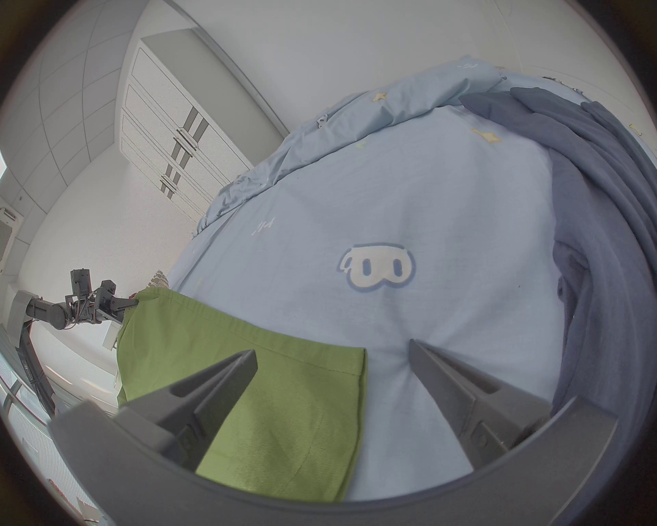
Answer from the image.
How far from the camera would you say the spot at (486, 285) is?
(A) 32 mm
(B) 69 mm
(B)
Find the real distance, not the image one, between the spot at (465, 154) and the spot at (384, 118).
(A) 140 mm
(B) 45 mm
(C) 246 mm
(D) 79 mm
(C)
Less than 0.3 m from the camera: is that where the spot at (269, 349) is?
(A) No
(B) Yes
(B)
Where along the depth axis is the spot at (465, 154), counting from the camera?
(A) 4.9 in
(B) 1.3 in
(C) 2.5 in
(A)
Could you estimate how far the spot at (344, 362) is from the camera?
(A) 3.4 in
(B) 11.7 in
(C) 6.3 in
(A)
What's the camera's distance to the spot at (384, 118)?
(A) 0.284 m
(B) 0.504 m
(A)
